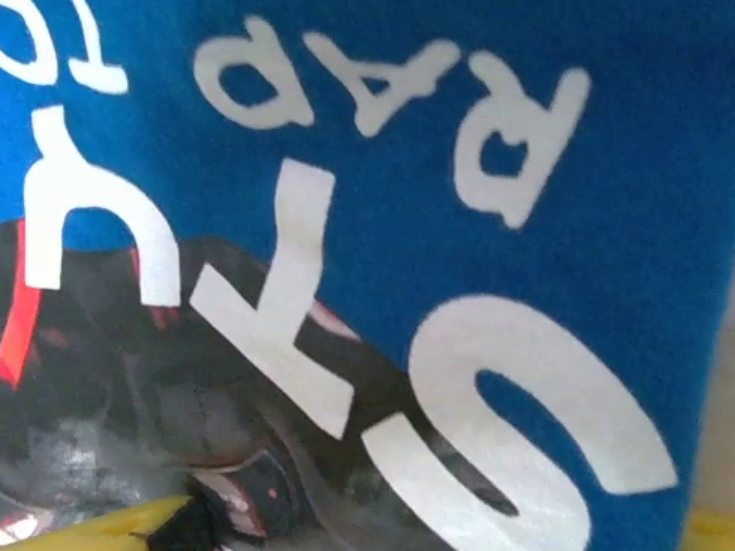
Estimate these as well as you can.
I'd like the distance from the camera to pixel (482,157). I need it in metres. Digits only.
0.072

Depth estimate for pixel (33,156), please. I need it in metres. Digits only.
0.096

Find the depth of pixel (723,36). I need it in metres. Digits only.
0.060

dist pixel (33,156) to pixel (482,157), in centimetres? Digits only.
7.1

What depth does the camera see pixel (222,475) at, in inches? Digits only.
3.6

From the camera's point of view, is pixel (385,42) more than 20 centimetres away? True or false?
false

